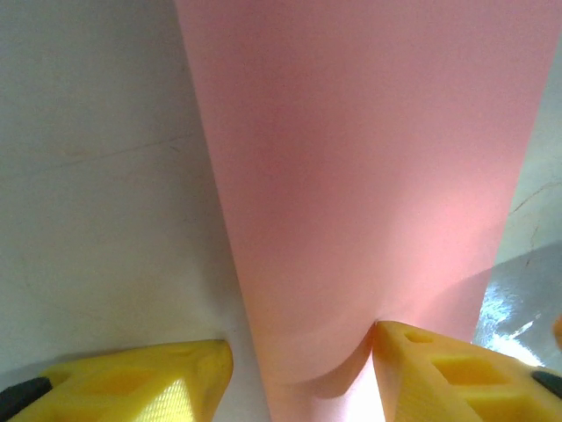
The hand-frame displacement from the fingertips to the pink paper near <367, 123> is 0.7 in to the right, 2.2 in up and 0.2 in forward.
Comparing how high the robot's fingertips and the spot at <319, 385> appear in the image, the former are higher.
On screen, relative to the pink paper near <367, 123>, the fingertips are lower.
